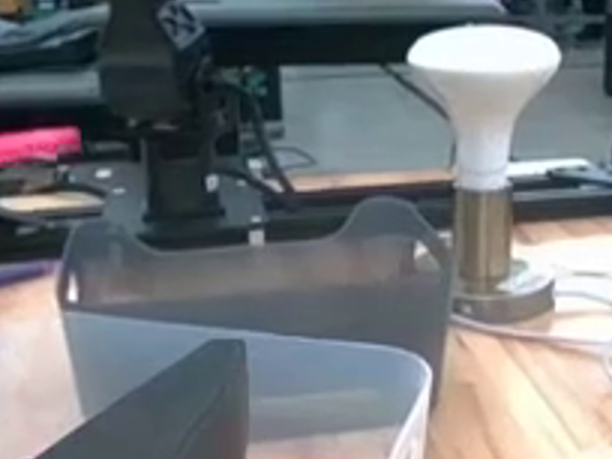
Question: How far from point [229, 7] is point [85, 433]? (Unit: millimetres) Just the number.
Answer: 1005

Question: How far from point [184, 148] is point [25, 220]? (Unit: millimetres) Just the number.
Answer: 139

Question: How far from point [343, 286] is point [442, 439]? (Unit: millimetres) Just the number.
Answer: 91

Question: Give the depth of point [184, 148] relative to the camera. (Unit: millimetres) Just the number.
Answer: 736

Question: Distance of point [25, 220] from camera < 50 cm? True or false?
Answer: false

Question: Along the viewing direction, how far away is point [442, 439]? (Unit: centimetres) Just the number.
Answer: 48.3

